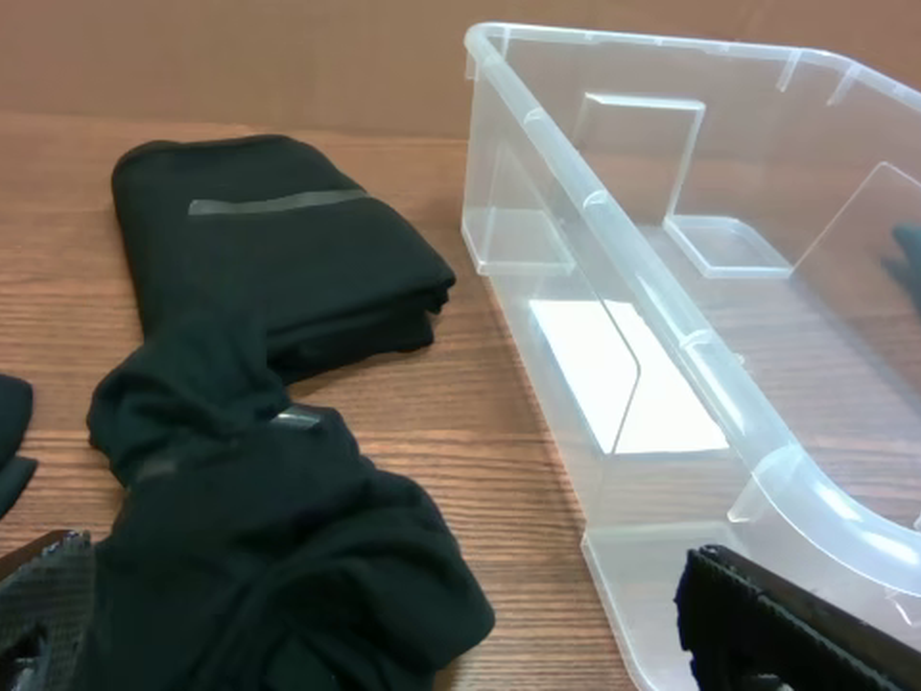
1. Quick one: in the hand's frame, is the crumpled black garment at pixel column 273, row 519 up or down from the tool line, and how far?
Down by 64 millimeters.
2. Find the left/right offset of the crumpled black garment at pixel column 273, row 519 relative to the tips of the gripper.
Left by 37 millimeters.
